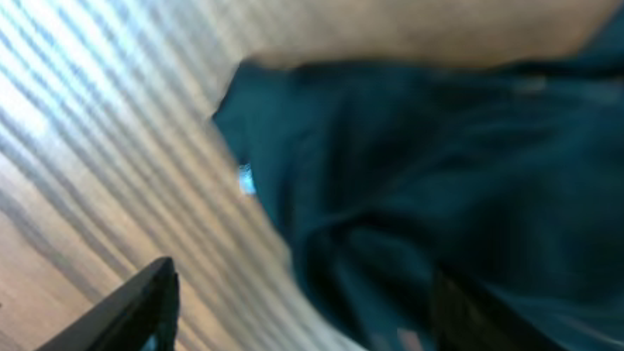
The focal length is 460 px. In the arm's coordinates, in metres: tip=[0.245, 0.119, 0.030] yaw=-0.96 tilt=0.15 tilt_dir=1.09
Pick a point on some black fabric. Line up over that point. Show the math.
Black fabric: pixel (552, 176)
Going straight down, the gripper lands at: (315, 191)
Gap right in the image ≈ 0.068 m
Gap up in the image ≈ 0.006 m
Image right, in the arm's axes = (cos(yaw), sin(yaw)) = (cos(-0.96), sin(-0.96)) = (0.574, -0.819)
Image up, in the arm's axes = (-sin(yaw), cos(yaw)) = (0.819, 0.574)
Move = gap right * image right + gap up * image up = 0.068 * (0.574, -0.819) + 0.006 * (0.819, 0.574) = (0.044, -0.052) m
Goal = tip + move = (0.245, 0.119) + (0.044, -0.052) = (0.289, 0.067) m
Length of the move = sqrt(0.044^2 + (-0.052)^2) = 0.068 m
Already lined up (within 0.02 m)? 0.068 >= 0.02, so no
